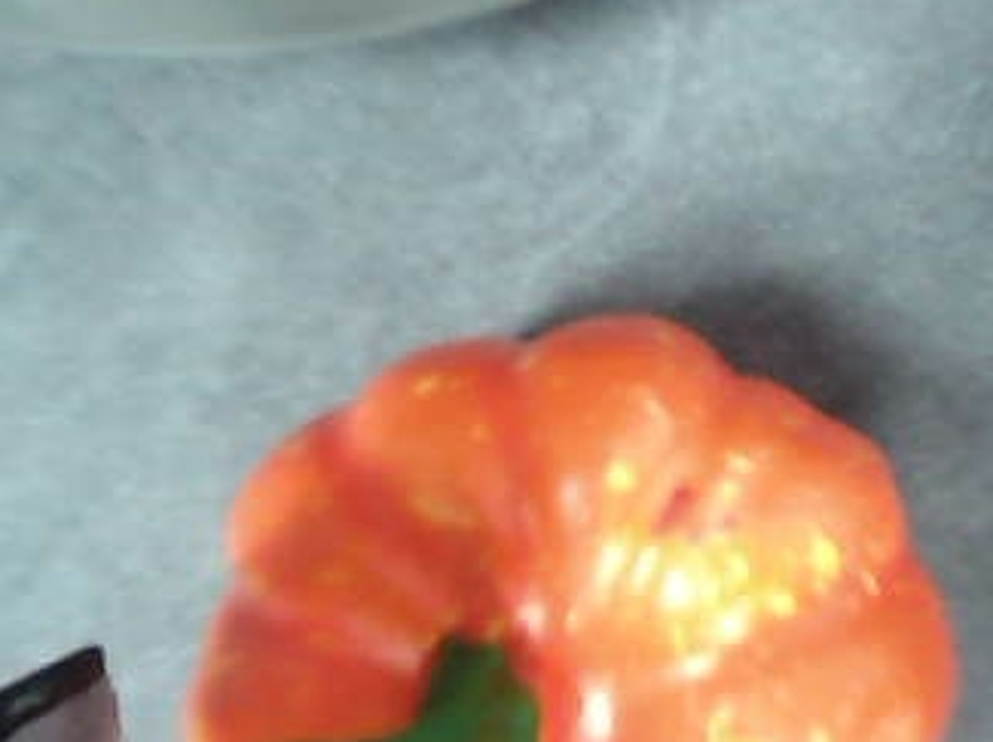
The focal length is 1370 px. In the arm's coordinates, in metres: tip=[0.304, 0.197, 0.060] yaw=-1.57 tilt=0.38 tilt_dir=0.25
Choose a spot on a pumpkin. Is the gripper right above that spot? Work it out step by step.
Pumpkin: pixel (578, 685)
Where the gripper would land: (602, 682)
Offset right in the picture ≈ -0.002 m
Offset up in the picture ≈ 0.000 m
Picture right, in the arm's axes = (cos(yaw), sin(yaw)) = (cos(-1.57), sin(-1.57)) = (0.001, -1.000)
Picture up, in the arm's axes = (-sin(yaw), cos(yaw)) = (1.000, 0.001)
Move = offset right * picture right + offset up * picture up = -0.002 * (0.001, -1.000) + 0.000 * (1.000, 0.001) = (0.000, 0.002) m
Goal = tip + move = (0.304, 0.197) + (0.000, 0.002) = (0.304, 0.199) m
Length of the move = sqrt(0.000^2 + 0.002^2) = 0.002 m
Lined up (within 0.02 m)? 0.002 < 0.02, so yes
